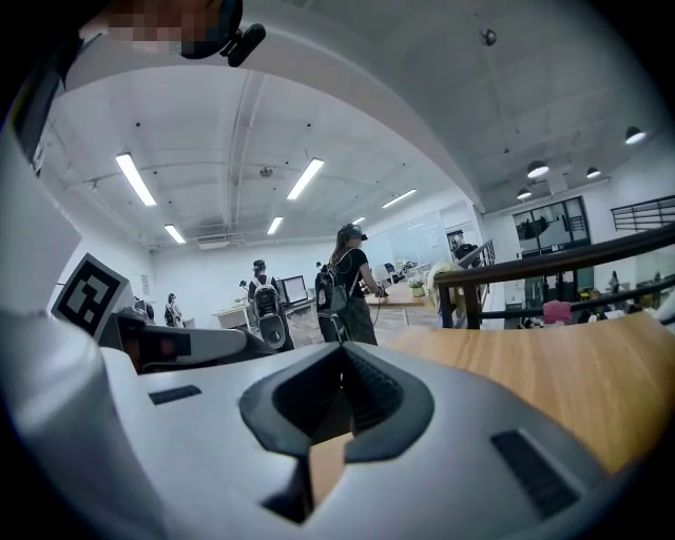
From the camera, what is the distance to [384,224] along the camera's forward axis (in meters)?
5.659

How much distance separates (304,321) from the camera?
13.892ft

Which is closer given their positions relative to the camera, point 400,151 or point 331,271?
point 331,271

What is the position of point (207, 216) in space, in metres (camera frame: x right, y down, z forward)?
(-3.819, -1.443, 3.674)

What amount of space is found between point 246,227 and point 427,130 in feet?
18.351

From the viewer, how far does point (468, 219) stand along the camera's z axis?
3877 millimetres

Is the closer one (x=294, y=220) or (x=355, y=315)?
(x=355, y=315)

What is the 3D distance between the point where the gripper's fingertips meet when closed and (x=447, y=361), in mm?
588

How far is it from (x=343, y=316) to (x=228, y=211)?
434.8 centimetres

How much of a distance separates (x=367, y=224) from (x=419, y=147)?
4.920 meters

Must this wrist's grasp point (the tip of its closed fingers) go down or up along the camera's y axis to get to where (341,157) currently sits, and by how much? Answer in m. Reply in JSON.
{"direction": "up", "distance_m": 2.565}

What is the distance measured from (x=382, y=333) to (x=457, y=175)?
279.3 centimetres

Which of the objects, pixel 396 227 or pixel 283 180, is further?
pixel 396 227

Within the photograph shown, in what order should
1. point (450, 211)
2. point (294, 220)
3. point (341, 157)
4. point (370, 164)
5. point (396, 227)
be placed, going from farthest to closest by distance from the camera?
point (294, 220) → point (396, 227) → point (450, 211) → point (370, 164) → point (341, 157)

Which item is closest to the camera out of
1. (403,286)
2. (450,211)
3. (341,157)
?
(403,286)

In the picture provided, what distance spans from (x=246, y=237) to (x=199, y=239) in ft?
5.059

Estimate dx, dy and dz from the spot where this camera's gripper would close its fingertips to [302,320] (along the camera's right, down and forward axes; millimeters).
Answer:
(-1090, 1497, 4303)

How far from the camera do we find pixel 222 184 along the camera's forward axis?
2712 mm

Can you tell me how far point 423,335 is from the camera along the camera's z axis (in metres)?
0.683

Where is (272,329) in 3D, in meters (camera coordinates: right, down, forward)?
(-0.930, 0.869, 2.013)

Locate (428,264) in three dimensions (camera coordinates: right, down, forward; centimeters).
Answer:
(279.6, -8.2, 462.1)

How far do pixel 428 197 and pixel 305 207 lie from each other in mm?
4095

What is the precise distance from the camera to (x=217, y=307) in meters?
4.347

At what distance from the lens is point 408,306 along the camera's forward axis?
1268 mm

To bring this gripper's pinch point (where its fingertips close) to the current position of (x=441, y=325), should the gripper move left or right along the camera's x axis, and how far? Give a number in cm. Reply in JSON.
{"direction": "right", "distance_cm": 61.6}

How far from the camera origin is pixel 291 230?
5.902 meters

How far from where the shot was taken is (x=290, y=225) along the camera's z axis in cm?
591.2
